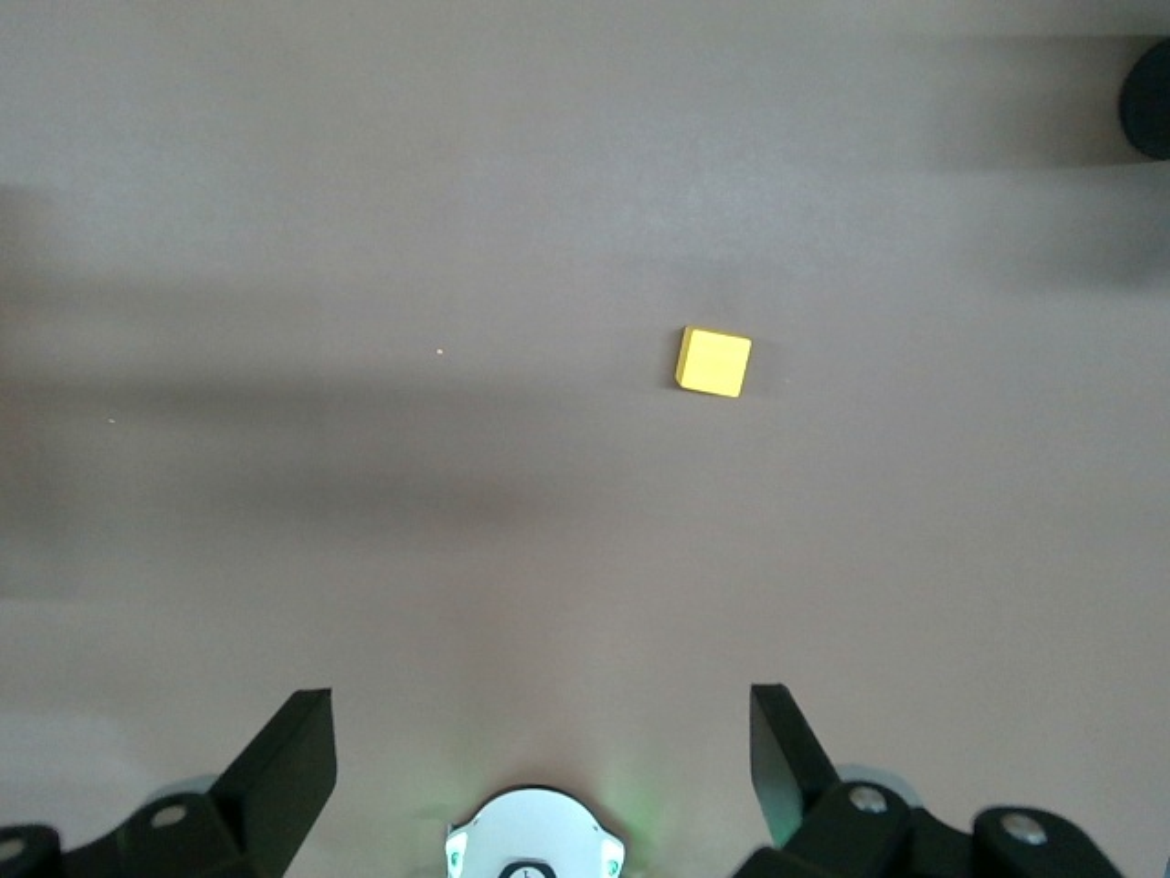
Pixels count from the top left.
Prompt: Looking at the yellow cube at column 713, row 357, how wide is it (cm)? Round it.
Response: about 5 cm

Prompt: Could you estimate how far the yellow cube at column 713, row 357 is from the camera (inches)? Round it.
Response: about 23 in

